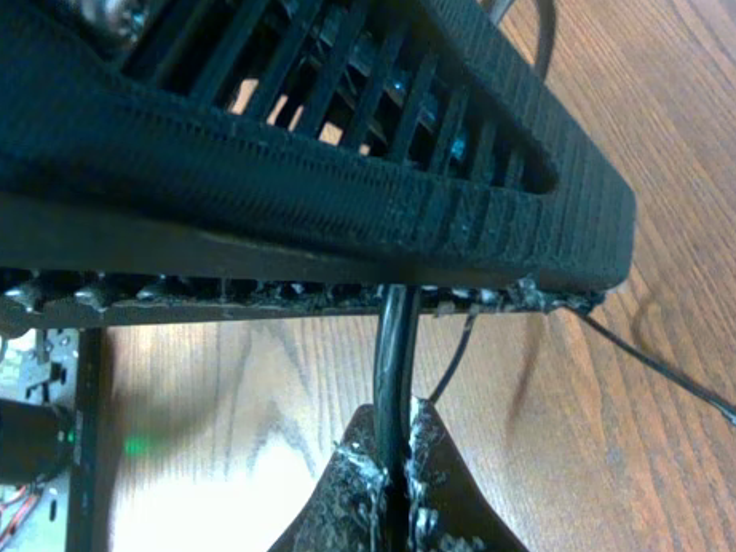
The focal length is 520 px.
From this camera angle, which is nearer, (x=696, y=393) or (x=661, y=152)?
(x=696, y=393)

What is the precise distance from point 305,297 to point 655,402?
313 millimetres

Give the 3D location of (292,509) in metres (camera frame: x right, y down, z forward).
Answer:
(-0.053, 0.164, 0.366)

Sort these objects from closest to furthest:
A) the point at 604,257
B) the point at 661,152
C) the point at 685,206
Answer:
the point at 604,257
the point at 685,206
the point at 661,152

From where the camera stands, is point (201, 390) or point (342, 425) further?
point (201, 390)

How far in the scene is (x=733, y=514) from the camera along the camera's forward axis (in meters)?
0.273

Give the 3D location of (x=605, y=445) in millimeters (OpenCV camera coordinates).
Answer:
(144, 103, 308)

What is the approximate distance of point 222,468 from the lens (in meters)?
0.399

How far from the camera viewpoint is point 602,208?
62 mm

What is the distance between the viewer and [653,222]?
0.352m

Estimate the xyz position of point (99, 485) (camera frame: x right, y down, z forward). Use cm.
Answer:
(-22.3, 17.5, 43.5)

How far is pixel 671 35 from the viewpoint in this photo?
1.335ft

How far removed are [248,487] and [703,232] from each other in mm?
366

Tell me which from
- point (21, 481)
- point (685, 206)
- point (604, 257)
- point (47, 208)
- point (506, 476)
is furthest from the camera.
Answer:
point (21, 481)

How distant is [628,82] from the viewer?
0.405 meters

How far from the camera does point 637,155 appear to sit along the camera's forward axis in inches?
14.83

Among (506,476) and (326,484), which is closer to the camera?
(326,484)

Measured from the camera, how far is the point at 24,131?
0.097 feet

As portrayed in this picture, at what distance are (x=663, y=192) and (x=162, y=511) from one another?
44.3cm

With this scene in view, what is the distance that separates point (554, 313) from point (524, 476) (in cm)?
10.8

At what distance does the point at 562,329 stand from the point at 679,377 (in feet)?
0.241

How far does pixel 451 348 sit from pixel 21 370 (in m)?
0.399

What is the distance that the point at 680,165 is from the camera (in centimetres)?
36.1
